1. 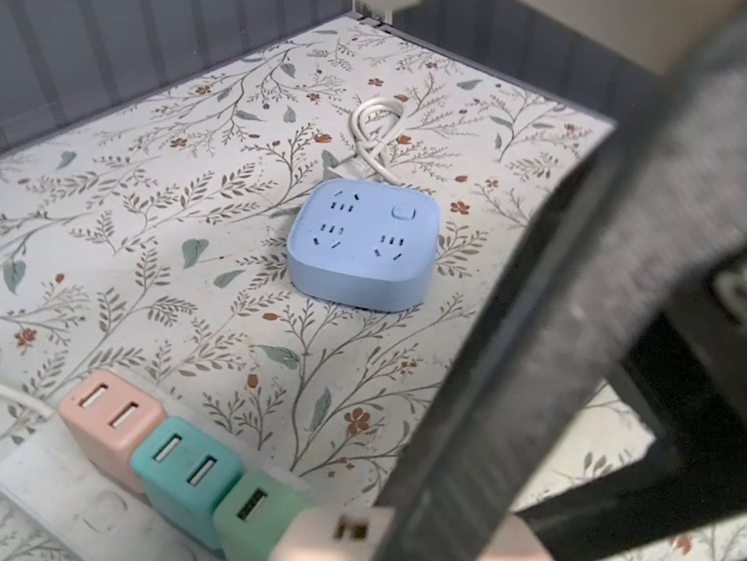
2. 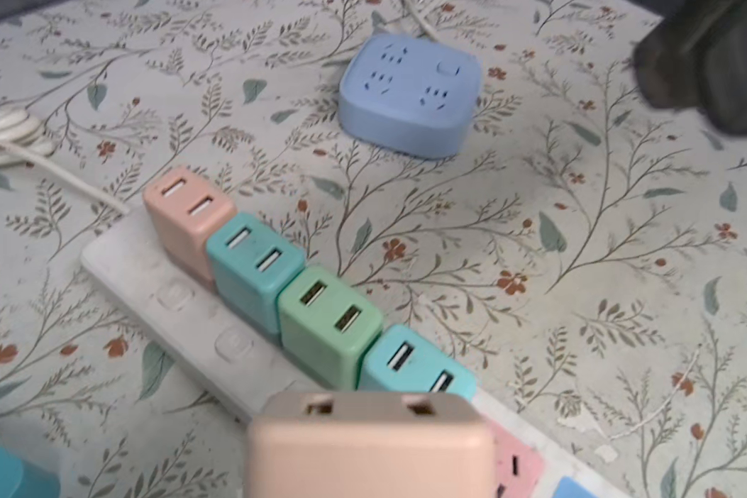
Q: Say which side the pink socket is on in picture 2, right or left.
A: Right
